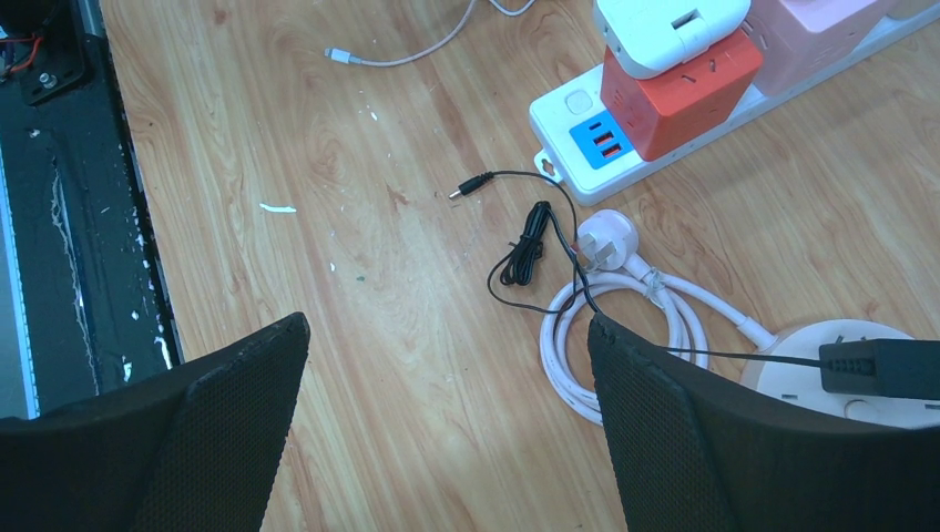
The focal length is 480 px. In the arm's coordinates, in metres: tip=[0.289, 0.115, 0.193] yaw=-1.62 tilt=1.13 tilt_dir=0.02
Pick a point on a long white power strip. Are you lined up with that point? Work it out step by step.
Long white power strip: at (569, 105)
Where the gripper would land, going straight down: (497, 359)
Offset right in the image: about 0.055 m
Offset up in the image: about 0.163 m
Image right, in the arm's axes = (cos(yaw), sin(yaw)) = (cos(-1.62), sin(-1.62)) = (-0.049, -0.999)
Image up, in the arm's axes = (-sin(yaw), cos(yaw)) = (0.999, -0.049)
Move = offset right * image right + offset up * image up = 0.055 * (-0.049, -0.999) + 0.163 * (0.999, -0.049) = (0.160, -0.063) m
Goal = tip + move = (0.289, 0.115) + (0.160, -0.063) = (0.449, 0.052) m
Length of the move = sqrt(0.160^2 + (-0.063)^2) = 0.172 m
Lined up (within 0.02 m)? 0.172 >= 0.02, so no
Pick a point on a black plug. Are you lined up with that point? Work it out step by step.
Black plug: at (889, 368)
Where the gripper would land, going straight down: (497, 359)
Offset right in the image: about 0.182 m
Offset up in the image: about -0.012 m
Image right, in the arm's axes = (cos(yaw), sin(yaw)) = (cos(-1.62), sin(-1.62)) = (-0.049, -0.999)
Image up, in the arm's axes = (-sin(yaw), cos(yaw)) = (0.999, -0.049)
Move = offset right * image right + offset up * image up = 0.182 * (-0.049, -0.999) + (-0.012) * (0.999, -0.049) = (-0.021, -0.181) m
Goal = tip + move = (0.289, 0.115) + (-0.021, -0.181) = (0.268, -0.066) m
Length of the move = sqrt((-0.021)^2 + (-0.181)^2) = 0.182 m
Lined up (within 0.02 m)? 0.182 >= 0.02, so no
